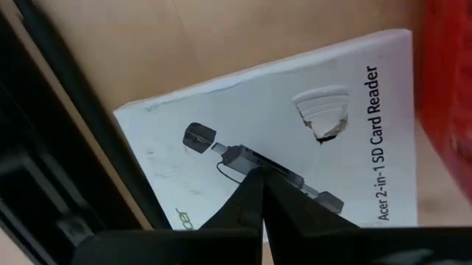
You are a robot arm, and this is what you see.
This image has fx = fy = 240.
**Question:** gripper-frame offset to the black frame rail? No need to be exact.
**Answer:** left: 0.09 meters, up: 0.02 meters and forward: 0.01 meters

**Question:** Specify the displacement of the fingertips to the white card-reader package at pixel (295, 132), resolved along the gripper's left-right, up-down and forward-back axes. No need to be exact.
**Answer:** right: 0.01 meters, up: 0.02 meters and back: 0.00 meters

